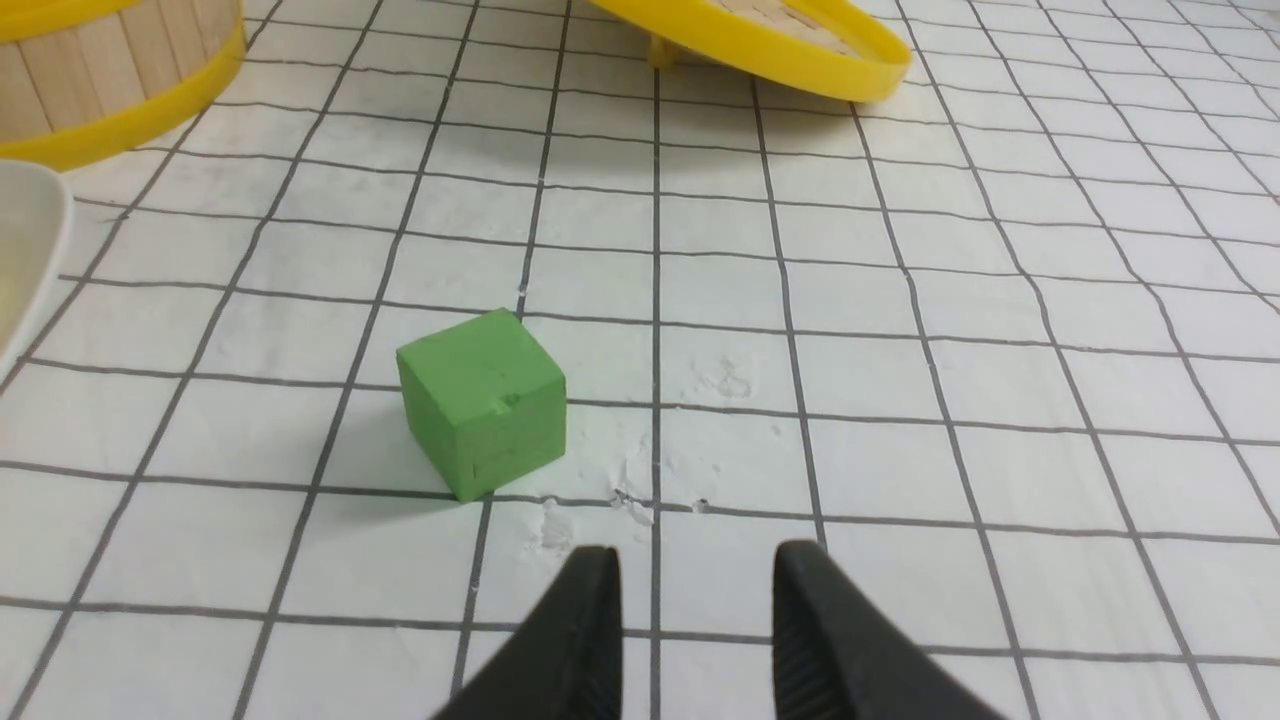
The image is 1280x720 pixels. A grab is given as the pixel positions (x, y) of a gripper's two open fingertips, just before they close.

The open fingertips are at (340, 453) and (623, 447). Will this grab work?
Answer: Yes

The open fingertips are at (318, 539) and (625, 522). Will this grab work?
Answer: No

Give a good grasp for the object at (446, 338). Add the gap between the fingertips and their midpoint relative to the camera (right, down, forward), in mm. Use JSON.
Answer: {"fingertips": [[394, 470], [568, 391]], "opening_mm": 57, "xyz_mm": [-50, 15, 262]}

